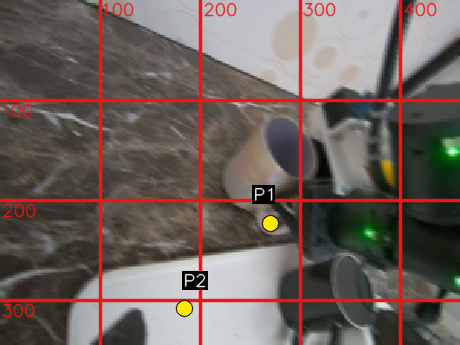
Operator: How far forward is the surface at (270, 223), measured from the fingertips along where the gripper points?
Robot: 22.2 centimetres.
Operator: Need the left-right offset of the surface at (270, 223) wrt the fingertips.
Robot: 1.8 centimetres right.
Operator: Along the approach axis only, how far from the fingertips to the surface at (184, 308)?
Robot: 10.8 centimetres.
